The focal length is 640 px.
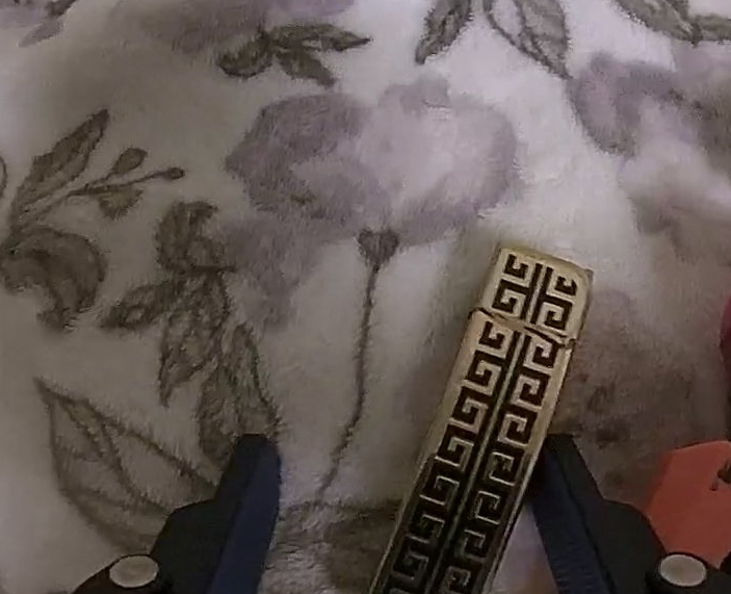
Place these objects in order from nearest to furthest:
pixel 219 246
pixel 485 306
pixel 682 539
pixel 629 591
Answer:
pixel 629 591
pixel 682 539
pixel 485 306
pixel 219 246

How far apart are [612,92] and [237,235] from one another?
99mm

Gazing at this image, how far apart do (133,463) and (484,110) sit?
0.372ft

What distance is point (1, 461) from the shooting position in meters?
0.128

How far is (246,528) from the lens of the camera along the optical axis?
0.096 meters

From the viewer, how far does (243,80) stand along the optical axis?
0.511 feet

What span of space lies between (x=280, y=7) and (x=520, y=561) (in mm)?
149

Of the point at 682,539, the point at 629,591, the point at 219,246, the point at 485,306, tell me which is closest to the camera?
the point at 629,591

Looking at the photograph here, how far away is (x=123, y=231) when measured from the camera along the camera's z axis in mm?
144

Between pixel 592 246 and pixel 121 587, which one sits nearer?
pixel 121 587

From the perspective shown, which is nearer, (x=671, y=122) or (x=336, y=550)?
(x=336, y=550)

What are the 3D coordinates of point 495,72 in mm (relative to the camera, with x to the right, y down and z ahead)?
(32, -56, 151)

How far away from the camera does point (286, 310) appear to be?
0.135 metres

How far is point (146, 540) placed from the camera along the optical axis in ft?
0.397

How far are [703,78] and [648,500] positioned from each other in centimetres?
11.2

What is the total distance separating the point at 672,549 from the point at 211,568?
7.6 centimetres

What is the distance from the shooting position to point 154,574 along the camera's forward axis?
0.253ft

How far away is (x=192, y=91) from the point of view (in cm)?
15.6

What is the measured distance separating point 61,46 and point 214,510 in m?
0.146

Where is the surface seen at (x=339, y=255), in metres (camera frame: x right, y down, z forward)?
(-0.006, -0.009, 0.138)

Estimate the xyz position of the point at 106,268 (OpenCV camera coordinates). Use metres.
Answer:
(-0.061, -0.006, 0.141)

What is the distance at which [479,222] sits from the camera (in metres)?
0.139
